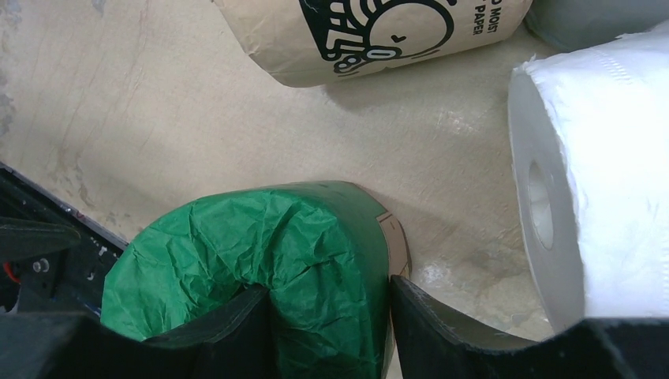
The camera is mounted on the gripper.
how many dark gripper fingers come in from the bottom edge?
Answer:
There are two.
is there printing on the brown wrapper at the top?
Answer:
yes, there is
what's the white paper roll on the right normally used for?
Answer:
wiping or cleaning up
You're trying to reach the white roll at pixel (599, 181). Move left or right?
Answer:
My answer: right.
